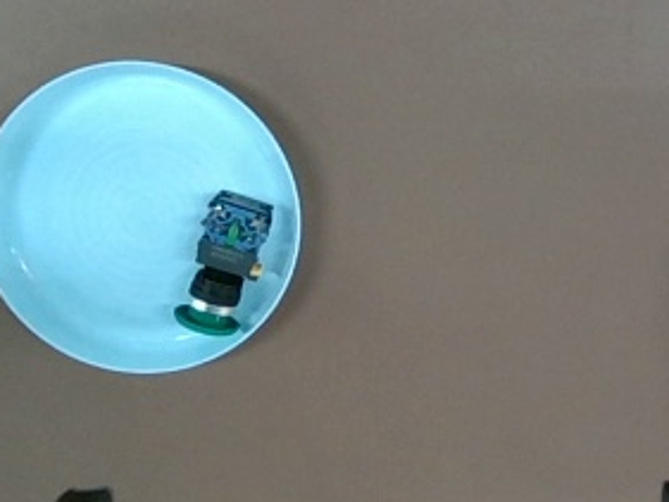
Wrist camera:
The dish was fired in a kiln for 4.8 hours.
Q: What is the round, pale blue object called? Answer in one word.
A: Plate
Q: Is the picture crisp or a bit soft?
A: The picture is a bit soft and slightly grainy.
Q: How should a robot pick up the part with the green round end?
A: Grip it gently around its dark body
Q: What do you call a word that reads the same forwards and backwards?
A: A palindrome
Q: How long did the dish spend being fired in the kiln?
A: 4.8 hours
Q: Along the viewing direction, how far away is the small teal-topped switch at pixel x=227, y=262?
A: approximately 53.7cm
